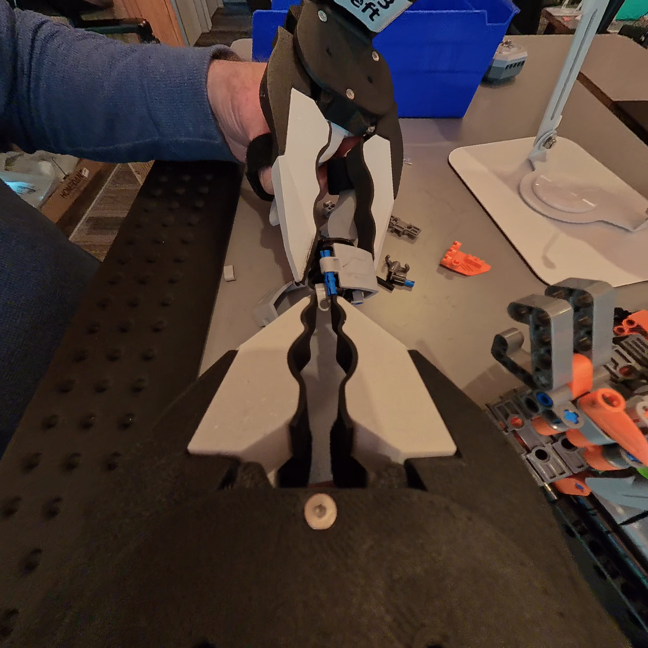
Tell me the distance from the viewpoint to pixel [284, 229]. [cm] Measured from the camera, pixel [284, 229] is 15.1 cm away.
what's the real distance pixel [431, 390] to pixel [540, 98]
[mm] The distance of pixel [431, 390] from pixel [540, 98] is about 559 mm.
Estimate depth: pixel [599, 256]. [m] The z-distance from the camera to pixel [599, 256] is 0.248 m.
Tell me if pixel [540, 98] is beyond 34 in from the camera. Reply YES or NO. NO.
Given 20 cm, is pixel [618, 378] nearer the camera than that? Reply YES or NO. YES.
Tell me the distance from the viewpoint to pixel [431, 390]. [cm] Looking through the camera, pixel [431, 390] is about 7.9 cm away.
